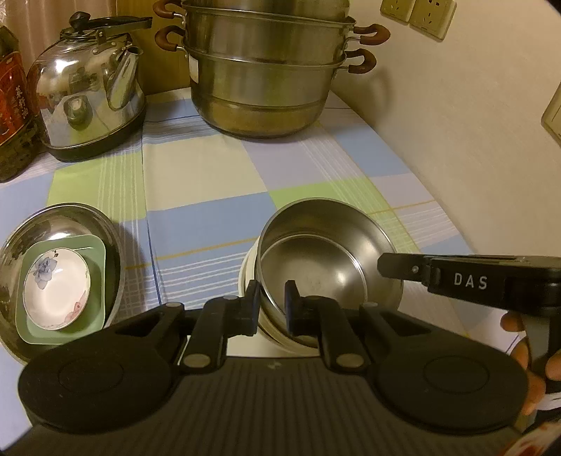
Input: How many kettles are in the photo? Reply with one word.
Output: One
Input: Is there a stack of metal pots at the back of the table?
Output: Yes, a stack of metal pots stands at the back.
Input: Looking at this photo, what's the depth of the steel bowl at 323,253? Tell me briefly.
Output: Approximately 22 centimetres.
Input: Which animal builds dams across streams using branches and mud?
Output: The beaver
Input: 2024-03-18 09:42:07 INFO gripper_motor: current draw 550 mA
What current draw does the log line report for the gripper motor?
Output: The log line reports a current draw of 550 mA.
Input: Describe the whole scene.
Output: A black gripper is at a shiny metal bowl on a table with a pastel checked covering. A metal kettle and stacked pots stand at the back, and on the left a metal bowl holds a green square dish with a small white round dish in it. A hand is partly visible at the right edge.
